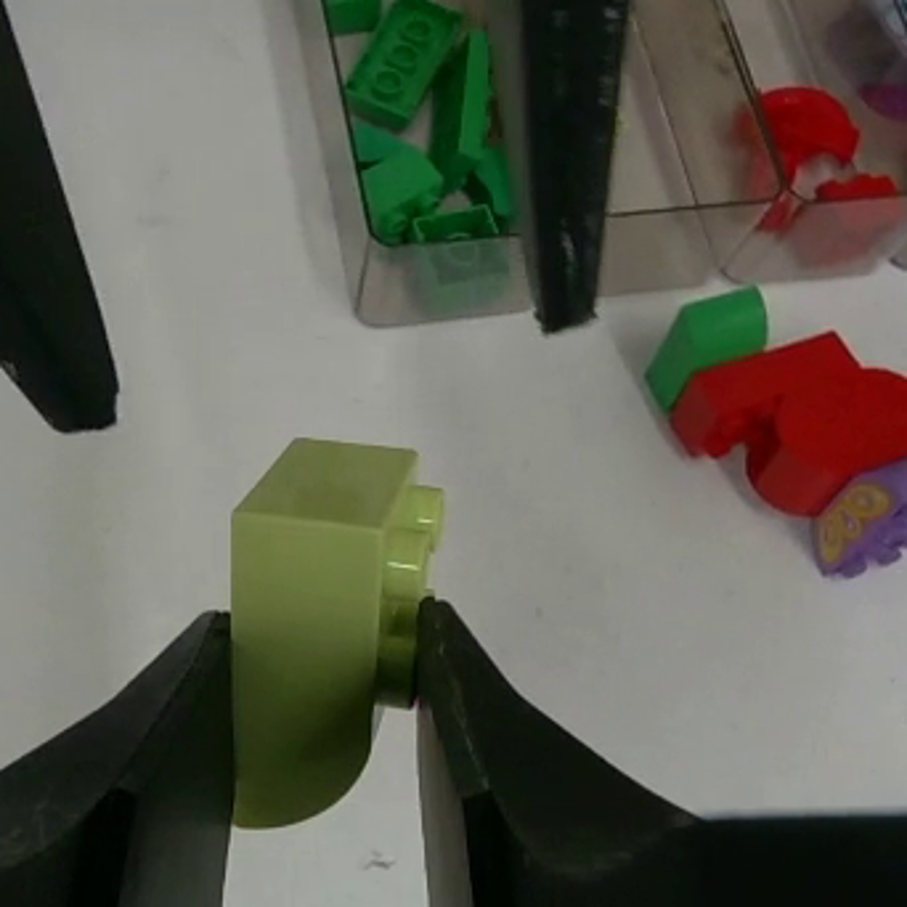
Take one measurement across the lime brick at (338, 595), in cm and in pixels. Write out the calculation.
Actual size ≈ 5.0 cm
Opposite edges: (338, 441), (338, 802)
Apparent size = 802 - 441 = 361 px
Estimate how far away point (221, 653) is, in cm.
12.6
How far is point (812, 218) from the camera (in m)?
0.394
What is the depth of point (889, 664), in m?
0.390
